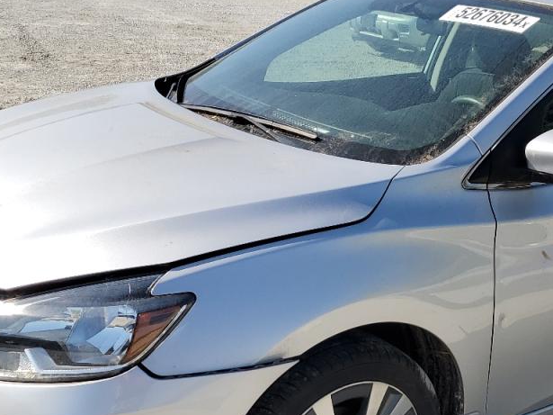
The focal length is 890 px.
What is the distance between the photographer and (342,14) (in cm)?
371

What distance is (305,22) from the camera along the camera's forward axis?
12.5 ft

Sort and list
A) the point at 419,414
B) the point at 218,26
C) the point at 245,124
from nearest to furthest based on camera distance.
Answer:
the point at 419,414 → the point at 245,124 → the point at 218,26

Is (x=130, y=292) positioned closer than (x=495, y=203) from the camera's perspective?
Yes

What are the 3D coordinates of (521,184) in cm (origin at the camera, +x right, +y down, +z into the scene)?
(75, -7, 266)

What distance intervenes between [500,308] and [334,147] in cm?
72

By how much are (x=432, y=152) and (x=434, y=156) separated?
0.02m

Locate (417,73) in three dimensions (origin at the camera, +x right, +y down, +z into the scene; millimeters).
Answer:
(502, -475, 3158)

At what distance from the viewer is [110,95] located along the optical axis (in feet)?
12.0

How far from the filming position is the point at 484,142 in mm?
2658

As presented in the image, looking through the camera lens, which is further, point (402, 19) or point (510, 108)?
point (402, 19)

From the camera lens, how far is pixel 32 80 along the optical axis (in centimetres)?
1024

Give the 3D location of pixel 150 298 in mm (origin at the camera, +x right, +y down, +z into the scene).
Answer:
(-297, 219, 2162)

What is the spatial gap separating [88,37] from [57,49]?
1282mm

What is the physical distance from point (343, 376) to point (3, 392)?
84 centimetres

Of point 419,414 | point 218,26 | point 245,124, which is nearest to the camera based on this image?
point 419,414

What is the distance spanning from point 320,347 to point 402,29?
1505mm

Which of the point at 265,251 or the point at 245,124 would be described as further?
the point at 245,124

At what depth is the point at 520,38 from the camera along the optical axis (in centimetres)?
299

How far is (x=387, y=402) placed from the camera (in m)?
2.50

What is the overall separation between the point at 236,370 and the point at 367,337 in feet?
1.48

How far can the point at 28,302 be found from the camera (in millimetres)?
2196

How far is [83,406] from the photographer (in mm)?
2073
